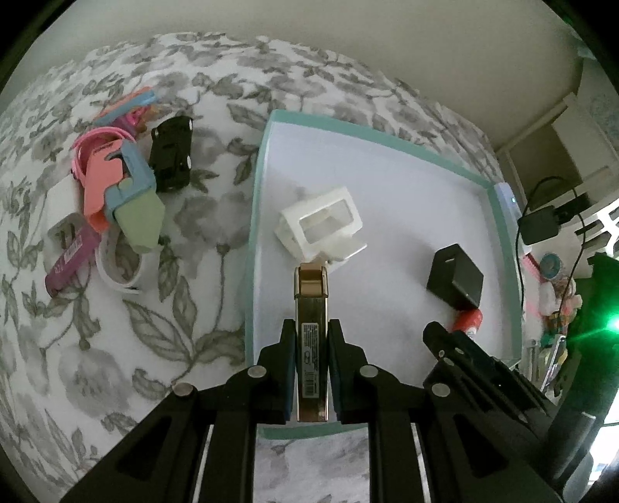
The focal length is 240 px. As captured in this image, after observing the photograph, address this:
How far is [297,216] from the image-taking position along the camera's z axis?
142mm

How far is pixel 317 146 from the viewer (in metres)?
0.20

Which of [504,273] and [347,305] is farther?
[504,273]

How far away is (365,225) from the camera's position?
191mm

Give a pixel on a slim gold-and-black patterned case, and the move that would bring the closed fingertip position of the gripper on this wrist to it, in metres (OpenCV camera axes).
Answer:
(312, 294), offset (0.002, -0.021, -0.018)

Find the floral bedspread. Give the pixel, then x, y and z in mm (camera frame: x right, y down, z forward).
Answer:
(116, 348), at (-136, 59, 120)

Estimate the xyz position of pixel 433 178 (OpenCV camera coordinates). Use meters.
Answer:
(0.144, -0.100, 0.234)

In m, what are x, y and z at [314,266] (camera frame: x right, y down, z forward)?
(0.003, 0.000, 0.117)

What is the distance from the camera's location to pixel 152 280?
0.14 meters

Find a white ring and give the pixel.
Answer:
(120,267)

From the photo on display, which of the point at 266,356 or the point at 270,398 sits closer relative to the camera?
the point at 270,398

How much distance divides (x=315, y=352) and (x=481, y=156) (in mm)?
444

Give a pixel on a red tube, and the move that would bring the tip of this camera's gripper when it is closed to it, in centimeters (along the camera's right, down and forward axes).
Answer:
(468, 321), offset (14.8, 1.7, 4.8)

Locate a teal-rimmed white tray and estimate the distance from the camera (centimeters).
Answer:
[255, 233], 14.0 centimeters

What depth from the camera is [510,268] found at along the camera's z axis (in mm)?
219

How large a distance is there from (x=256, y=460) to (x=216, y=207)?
0.627 ft

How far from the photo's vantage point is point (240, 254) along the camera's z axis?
16.2 centimetres

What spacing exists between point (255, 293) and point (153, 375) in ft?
0.31

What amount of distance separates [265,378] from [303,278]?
0.05 m

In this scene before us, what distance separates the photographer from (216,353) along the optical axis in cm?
14.1

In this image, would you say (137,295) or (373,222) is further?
(373,222)

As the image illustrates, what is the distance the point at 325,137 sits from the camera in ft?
0.64

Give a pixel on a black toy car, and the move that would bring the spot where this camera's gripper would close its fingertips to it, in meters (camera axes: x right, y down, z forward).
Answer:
(172, 155), offset (-0.098, -0.115, 0.008)
